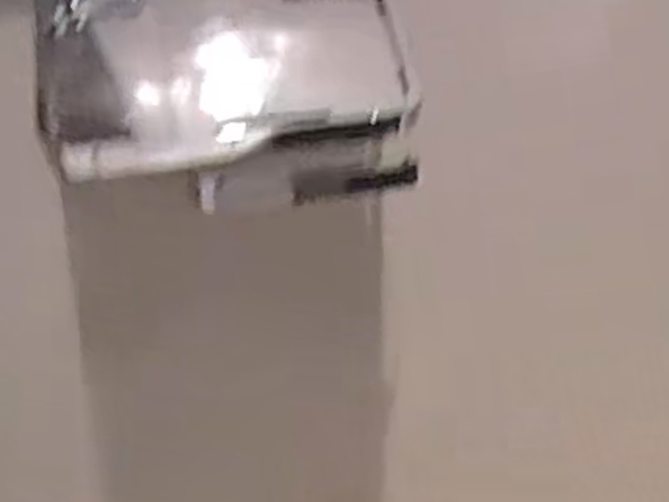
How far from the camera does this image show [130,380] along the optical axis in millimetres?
835

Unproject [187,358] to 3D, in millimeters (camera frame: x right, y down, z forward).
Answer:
(-120, 87, 829)

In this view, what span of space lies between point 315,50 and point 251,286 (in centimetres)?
26.2

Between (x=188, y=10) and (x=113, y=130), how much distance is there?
0.085 meters

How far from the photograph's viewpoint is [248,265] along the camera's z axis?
2.514ft

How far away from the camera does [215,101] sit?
0.573 metres

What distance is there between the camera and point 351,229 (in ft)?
2.462

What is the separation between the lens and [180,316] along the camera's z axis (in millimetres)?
795

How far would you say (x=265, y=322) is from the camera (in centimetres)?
81.8

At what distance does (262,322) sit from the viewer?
2.682 ft

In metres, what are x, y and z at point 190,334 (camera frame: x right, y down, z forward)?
(-0.115, 0.067, 0.810)

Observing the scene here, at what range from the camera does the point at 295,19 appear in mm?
576

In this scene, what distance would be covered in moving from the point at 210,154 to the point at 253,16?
83mm

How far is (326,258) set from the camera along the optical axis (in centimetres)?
77.4

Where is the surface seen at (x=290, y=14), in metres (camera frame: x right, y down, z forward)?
(-0.025, -0.136, 0.576)

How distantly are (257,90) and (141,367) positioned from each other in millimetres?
331

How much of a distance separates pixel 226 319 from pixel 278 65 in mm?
291
